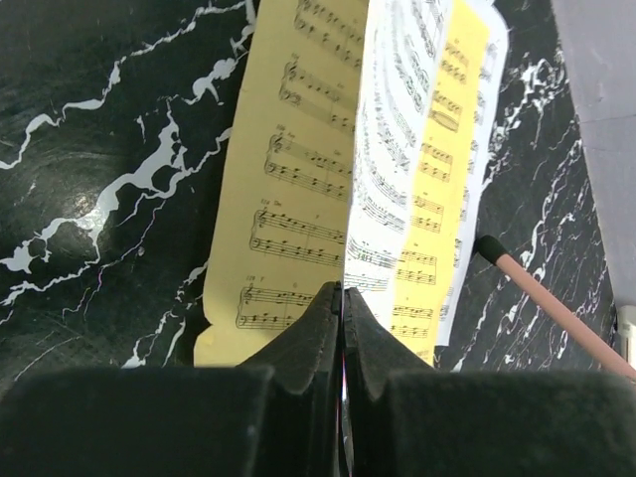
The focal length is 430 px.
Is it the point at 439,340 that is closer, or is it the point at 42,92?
the point at 42,92

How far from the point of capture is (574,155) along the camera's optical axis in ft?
1.68

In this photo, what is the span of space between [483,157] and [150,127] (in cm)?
28.5

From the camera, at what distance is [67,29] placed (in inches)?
6.97

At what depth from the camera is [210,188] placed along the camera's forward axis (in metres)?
0.22

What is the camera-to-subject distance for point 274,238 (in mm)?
242

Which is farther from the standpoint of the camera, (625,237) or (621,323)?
(621,323)

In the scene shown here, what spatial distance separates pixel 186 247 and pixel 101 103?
72 millimetres

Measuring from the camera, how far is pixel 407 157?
30.7cm

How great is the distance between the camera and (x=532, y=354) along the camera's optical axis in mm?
472

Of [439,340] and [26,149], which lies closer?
[26,149]

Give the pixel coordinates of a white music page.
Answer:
[381,149]

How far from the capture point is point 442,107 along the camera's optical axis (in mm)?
330

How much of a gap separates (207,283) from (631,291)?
69.4 cm

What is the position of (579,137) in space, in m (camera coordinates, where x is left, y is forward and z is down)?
(-0.331, 0.519, -0.128)

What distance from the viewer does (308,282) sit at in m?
0.26

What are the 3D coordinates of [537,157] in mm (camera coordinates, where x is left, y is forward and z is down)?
(-236, 447, -87)

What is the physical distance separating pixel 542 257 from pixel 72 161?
463 millimetres
